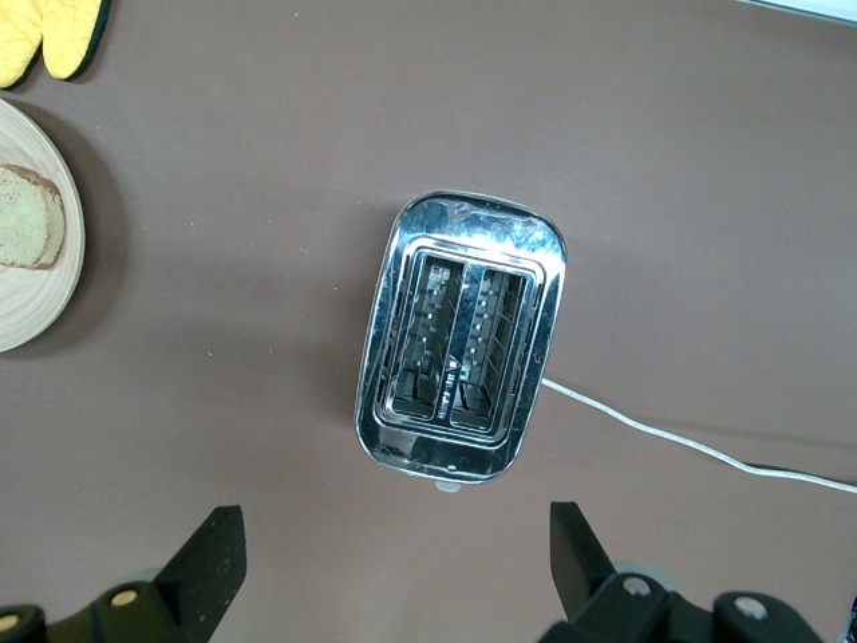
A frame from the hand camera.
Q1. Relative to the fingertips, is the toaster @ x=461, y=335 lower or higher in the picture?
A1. Higher

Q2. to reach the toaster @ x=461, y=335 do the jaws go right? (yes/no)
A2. Yes

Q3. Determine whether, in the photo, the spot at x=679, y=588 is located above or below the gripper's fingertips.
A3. Below

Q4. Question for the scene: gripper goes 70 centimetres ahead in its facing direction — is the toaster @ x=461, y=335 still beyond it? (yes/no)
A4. No

